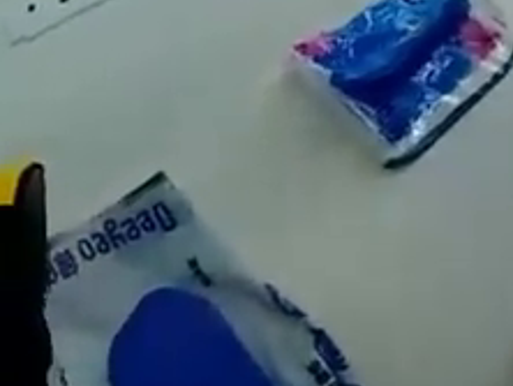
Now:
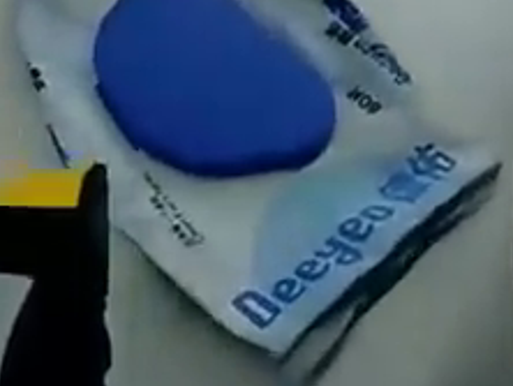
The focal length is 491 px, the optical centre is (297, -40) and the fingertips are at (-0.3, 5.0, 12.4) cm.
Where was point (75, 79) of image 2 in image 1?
out of view
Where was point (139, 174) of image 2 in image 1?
out of view
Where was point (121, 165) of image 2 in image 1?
out of view
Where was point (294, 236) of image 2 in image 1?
out of view
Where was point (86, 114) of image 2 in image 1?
out of view
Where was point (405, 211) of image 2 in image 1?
out of view
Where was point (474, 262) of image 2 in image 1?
out of view
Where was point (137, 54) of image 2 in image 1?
[143, 379]
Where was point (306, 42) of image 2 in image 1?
[287, 374]
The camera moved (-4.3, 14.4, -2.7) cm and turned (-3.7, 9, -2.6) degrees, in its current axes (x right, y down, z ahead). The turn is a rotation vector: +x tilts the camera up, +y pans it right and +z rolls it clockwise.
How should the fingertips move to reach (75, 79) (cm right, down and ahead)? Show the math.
Same point in image 1: out of view, so can't triangulate
Estimated depth ≈ 17.4 cm
Right of the camera ≈ -8.7 cm
Down from the camera ≈ 4.7 cm
From the fingertips = (right, down, depth) - fingertips = (-8.7, 4.7, 17.4) - (-0.3, 5.0, 12.4) = (-8.4, -0.3, 5.0) cm
If I closed now, would that point be between the fingertips? no
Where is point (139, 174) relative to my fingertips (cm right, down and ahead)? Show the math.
Same point in image 1: out of view, so can't triangulate
Estimated depth ≈ 14.9 cm
Right of the camera ≈ -5.4 cm
Down from the camera ≈ 7.2 cm
From the fingertips = (right, down, depth) - fingertips = (-5.4, 7.2, 14.9) - (-0.3, 5.0, 12.4) = (-5.1, 2.2, 2.5) cm
If I closed now, would that point be between the fingertips? no
